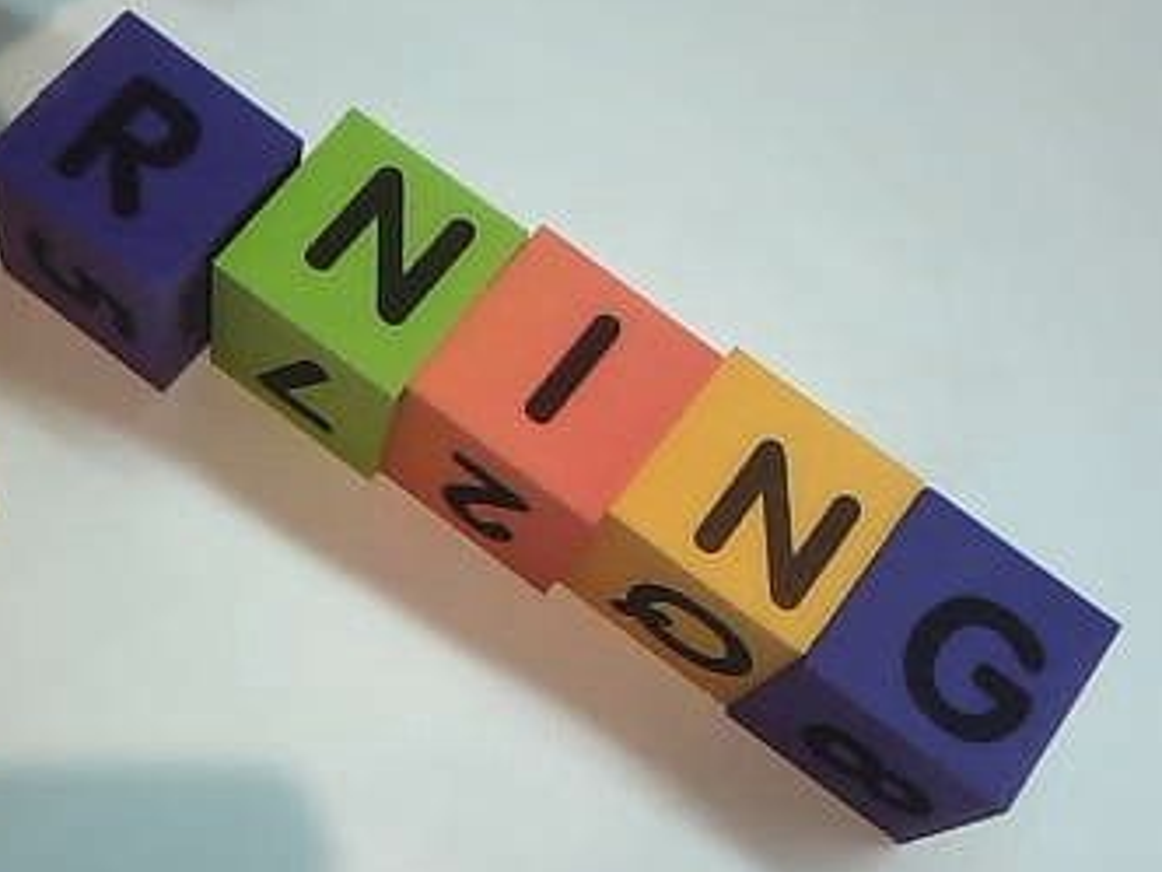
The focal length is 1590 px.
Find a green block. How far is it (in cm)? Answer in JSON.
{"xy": [372, 250], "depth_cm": 33.7}
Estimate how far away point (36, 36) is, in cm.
40.4
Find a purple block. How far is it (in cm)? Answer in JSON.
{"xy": [141, 162], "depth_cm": 33.8}
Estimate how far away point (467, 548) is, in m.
0.379
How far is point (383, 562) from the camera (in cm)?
37.6
